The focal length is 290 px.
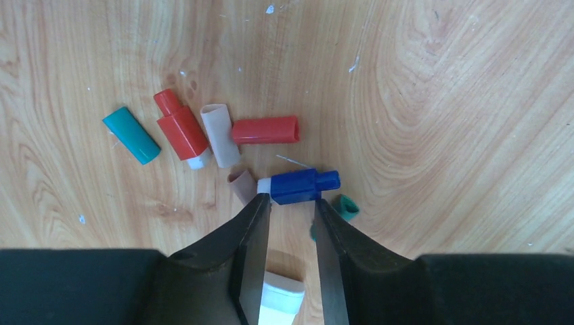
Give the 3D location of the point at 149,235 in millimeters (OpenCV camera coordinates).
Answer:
(-103, 50, 209)

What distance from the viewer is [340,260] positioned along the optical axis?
70 mm

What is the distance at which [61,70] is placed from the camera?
148 mm

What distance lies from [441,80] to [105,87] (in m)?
0.159

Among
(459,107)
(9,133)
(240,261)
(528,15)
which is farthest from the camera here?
(9,133)

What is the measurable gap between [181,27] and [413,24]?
95 mm

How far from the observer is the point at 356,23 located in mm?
111

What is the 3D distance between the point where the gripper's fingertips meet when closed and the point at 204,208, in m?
0.064

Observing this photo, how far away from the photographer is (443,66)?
11.3 cm

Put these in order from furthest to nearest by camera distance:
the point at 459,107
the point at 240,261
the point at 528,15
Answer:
the point at 459,107
the point at 528,15
the point at 240,261

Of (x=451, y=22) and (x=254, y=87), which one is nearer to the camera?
(x=451, y=22)

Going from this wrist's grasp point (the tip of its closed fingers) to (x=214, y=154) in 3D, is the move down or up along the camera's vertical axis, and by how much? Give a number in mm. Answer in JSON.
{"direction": "up", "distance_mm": 24}

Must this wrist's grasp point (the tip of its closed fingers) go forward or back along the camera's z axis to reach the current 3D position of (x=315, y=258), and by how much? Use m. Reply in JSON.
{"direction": "forward", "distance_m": 0.038}

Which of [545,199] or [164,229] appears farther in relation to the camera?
[164,229]

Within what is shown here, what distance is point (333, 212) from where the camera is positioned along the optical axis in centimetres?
11.7

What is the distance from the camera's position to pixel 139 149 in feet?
0.503

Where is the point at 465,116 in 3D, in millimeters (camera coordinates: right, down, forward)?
(73, -21, 122)

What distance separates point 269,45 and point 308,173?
0.060m

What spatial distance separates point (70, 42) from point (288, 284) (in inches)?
6.80

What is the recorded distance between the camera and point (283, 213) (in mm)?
172

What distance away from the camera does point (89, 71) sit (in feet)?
0.475

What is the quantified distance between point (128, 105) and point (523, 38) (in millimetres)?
176

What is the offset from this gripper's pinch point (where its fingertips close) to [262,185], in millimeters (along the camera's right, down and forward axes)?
(-15, -8, 1)

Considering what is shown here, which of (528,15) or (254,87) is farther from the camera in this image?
(254,87)

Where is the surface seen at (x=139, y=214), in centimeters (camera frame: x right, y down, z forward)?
(-10.4, 3.3, 19.8)

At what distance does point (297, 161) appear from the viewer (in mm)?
150
